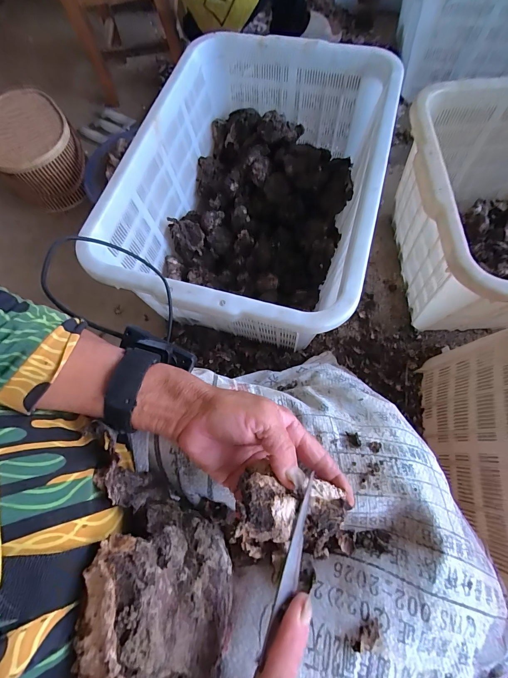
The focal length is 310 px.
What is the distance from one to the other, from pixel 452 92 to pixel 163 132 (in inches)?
21.61

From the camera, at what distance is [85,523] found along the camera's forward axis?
0.696 feet

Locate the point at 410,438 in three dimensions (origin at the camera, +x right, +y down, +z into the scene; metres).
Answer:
(0.144, 0.092, 0.286)

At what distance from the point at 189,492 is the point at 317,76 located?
846mm

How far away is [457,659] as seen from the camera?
23.0 centimetres

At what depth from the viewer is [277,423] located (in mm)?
225

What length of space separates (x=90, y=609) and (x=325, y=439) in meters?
0.197

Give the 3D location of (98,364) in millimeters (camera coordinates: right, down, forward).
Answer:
(-120, 19, 239)

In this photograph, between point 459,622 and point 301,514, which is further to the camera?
point 459,622

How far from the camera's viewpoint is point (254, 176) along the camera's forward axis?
70.5cm

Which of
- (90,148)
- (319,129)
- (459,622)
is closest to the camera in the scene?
(459,622)

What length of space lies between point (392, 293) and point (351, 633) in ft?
2.251

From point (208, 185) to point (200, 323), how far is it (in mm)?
355

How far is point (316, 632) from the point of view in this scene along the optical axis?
226mm

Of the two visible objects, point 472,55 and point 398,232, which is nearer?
point 398,232

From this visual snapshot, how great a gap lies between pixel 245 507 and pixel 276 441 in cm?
4.6

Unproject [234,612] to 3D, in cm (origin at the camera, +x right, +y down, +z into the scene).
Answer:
(-1.5, 21.5, 24.4)

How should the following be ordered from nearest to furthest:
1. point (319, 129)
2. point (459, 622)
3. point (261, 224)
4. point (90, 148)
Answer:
point (459, 622)
point (261, 224)
point (319, 129)
point (90, 148)

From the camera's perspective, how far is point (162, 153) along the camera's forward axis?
2.075ft

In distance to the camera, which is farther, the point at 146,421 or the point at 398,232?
the point at 398,232

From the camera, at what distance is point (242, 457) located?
0.253m

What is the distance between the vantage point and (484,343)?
0.509 m

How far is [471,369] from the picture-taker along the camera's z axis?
0.516m
